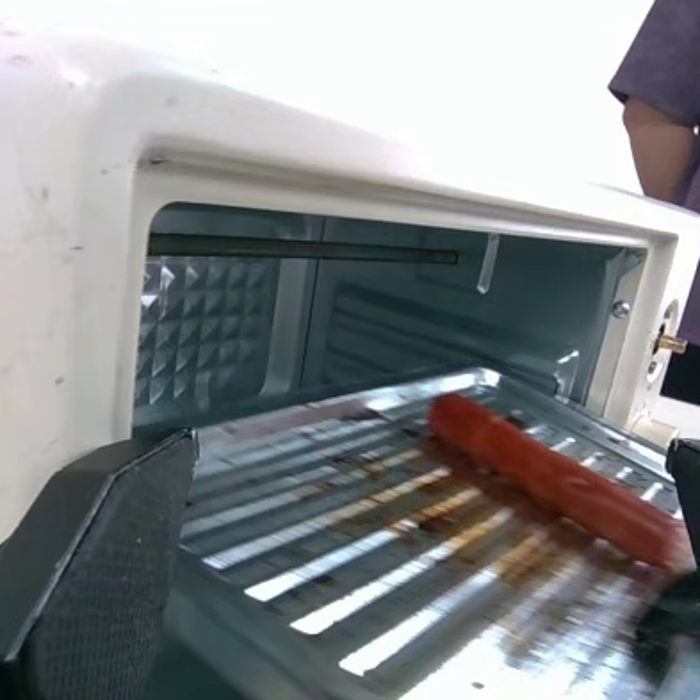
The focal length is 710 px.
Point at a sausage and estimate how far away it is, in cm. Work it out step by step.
Location: (554, 478)
Edges: (546, 504), (573, 459)
Span in pixels = √((573 - 546)² + (504 - 459)²) = 52 px
True span ≈ 1.9 cm
Distance = focal length × true span / span in pixels = 710 × 1.9 / 52 = 25.9 cm
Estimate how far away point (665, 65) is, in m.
0.803
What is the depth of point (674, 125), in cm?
84.0
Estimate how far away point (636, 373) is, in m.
0.354
